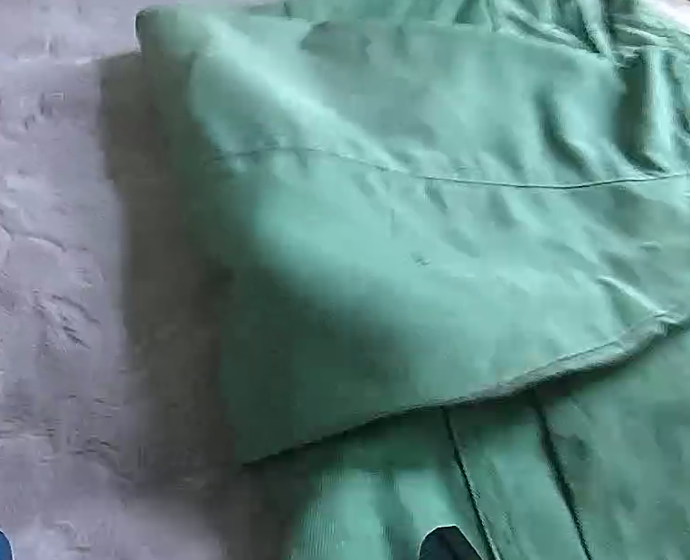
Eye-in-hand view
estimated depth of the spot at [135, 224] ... 0.18 m
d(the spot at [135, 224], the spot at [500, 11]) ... 0.26 m
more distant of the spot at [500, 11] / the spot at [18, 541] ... the spot at [500, 11]
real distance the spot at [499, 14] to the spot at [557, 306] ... 0.21 m
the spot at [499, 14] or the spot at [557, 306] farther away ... the spot at [499, 14]
